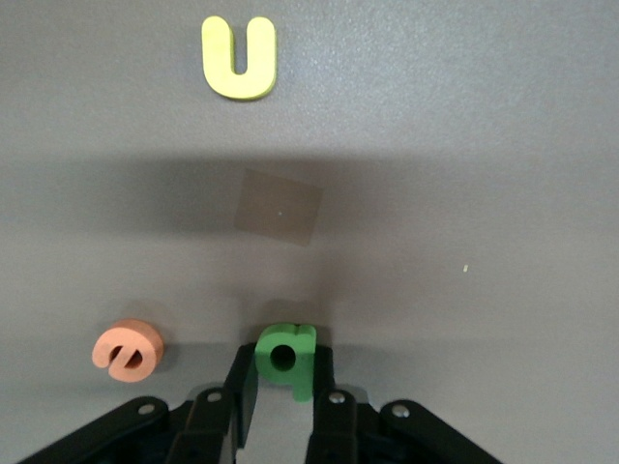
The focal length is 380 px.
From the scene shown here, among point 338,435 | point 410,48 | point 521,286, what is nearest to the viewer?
point 338,435

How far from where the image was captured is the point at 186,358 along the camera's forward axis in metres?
0.159

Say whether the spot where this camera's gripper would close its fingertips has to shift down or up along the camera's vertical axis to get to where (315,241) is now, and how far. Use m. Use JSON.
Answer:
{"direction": "up", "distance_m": 0.057}

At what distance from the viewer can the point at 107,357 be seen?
5.79 inches

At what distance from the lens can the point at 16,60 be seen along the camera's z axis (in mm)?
129

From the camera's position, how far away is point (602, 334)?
152 mm

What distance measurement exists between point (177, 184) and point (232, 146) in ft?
0.083

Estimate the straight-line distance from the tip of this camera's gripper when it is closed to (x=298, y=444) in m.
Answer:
0.037

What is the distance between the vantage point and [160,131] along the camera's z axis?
0.442 feet

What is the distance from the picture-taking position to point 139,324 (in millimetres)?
152

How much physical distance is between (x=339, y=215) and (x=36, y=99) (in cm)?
11.7

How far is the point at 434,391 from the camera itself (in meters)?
0.161

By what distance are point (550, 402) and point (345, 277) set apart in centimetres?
10.7

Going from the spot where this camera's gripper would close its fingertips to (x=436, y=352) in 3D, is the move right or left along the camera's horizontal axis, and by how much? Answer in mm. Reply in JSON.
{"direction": "right", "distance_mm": 63}

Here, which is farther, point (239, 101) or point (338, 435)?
point (239, 101)

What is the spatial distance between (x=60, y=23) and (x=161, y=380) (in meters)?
0.141

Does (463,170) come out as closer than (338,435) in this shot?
No

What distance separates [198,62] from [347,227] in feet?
0.259

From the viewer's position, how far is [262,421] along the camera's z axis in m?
0.167

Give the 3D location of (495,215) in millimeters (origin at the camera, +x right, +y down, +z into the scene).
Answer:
(69, -7, 140)

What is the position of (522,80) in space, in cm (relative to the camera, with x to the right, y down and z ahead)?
(7.3, -5.3, 12.8)

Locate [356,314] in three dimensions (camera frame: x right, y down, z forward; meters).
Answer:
(0.018, 0.033, 0.152)

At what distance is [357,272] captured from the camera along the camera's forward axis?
0.147 m

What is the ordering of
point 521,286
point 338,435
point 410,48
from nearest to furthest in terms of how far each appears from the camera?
1. point 338,435
2. point 410,48
3. point 521,286

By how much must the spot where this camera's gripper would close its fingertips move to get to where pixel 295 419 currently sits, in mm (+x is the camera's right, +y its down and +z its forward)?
(3, 23, 2)

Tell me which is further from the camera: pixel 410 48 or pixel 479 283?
pixel 479 283

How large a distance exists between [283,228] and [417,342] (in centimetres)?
7.3
